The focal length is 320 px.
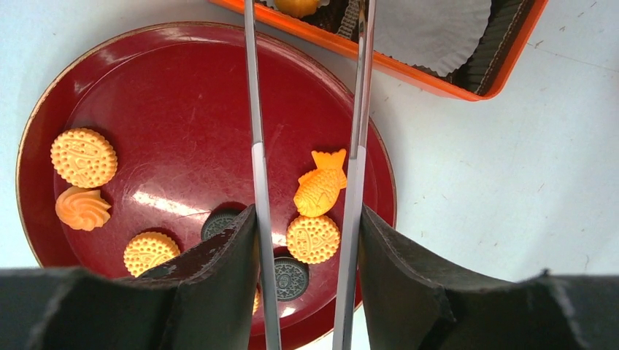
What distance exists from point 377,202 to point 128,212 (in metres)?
0.219

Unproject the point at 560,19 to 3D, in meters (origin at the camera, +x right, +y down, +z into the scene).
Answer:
(0.197, -0.124, 0.247)

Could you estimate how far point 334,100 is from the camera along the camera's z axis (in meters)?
0.252

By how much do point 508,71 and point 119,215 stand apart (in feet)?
1.052

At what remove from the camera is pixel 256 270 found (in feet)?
0.411

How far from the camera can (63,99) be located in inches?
9.03

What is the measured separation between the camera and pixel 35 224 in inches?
10.02

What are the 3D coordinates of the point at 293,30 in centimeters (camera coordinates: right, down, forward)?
(-1.2, -9.1, 19.8)

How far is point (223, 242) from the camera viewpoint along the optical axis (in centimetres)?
9.6

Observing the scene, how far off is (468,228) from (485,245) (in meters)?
0.028

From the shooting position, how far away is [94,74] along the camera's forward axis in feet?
0.749

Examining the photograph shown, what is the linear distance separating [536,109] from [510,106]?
0.078 feet

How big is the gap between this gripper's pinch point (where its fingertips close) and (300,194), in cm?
11.4

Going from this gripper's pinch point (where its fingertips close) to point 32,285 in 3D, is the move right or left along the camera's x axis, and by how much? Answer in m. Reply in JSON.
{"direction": "left", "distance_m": 0.028}

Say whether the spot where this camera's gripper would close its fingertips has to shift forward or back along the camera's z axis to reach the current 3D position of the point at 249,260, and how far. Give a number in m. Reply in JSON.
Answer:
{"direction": "back", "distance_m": 0.040}

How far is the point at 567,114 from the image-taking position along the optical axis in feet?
0.888

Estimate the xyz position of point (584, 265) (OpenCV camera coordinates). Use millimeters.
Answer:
(279, 92, 319)

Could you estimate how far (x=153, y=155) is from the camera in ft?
0.852

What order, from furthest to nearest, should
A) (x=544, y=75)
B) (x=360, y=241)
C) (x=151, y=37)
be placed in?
1. (x=544, y=75)
2. (x=151, y=37)
3. (x=360, y=241)

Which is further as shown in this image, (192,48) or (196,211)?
(196,211)

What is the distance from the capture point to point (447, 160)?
10.95 inches

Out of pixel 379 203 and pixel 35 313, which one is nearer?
pixel 35 313

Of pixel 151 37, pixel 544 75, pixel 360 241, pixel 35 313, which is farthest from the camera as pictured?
pixel 544 75

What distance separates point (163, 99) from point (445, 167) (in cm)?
24.4

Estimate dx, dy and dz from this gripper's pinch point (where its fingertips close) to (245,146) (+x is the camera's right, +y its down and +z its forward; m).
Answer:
(-0.054, -0.040, 0.111)

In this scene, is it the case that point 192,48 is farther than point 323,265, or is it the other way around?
point 323,265

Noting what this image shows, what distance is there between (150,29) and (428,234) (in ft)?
0.930
